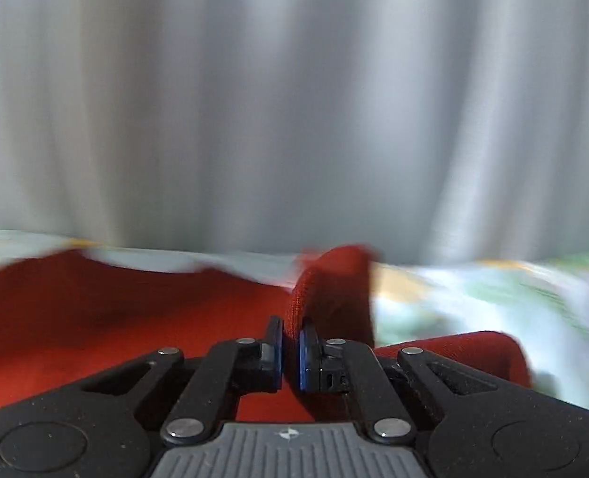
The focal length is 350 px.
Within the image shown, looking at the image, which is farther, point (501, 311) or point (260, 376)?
point (501, 311)

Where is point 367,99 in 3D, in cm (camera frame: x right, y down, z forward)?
(8.3, -15.9, 37.3)

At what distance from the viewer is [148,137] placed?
43.0 centimetres

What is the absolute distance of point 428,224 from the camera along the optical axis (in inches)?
17.69

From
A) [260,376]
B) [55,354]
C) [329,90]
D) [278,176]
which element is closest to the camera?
[260,376]

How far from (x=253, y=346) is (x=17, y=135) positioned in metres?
0.572

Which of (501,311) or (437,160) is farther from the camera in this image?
(437,160)

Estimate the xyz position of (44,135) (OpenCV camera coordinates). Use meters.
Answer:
(-0.386, -0.161, 0.425)

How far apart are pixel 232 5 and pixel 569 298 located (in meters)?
0.508

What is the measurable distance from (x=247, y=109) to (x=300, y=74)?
0.077 m

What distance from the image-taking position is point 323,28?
1.091 feet

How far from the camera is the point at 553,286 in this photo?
0.333 m

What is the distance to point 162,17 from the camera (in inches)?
13.36

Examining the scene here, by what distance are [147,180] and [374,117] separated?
1.044 feet

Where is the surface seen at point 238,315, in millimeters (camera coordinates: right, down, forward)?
(-53, 73, 328)

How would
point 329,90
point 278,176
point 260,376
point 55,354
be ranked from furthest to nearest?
point 278,176
point 329,90
point 55,354
point 260,376

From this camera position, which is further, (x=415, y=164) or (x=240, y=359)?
(x=415, y=164)

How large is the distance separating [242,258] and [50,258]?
0.269 meters

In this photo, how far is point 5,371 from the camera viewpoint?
0.793 ft

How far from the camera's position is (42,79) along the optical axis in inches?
15.01

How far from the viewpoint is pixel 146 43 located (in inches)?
14.11

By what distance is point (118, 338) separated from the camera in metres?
0.299

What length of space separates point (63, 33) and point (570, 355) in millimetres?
719
